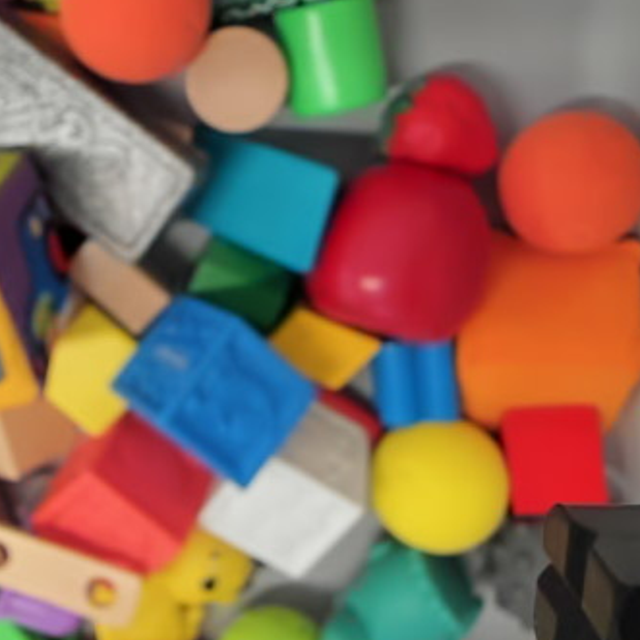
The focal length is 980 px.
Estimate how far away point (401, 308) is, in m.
0.40
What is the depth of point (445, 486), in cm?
43.6
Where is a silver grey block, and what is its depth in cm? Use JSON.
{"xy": [47, 122], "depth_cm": 39.7}
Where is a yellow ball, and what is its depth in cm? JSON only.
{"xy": [439, 486], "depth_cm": 43.6}
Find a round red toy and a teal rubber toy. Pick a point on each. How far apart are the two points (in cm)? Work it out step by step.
Round red toy: at (405, 252), depth: about 39.7 cm
Teal rubber toy: at (405, 606), depth: about 45.5 cm
Gap in the image plane: about 16.3 cm
Depth gap = 45.5 - 39.7 = 5.8 cm
Total distance = sqrt(gap in the image plane^2 + depth gap^2) = sqrt(16.3^2 + 5.8^2) = 17.3 cm
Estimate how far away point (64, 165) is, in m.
0.40
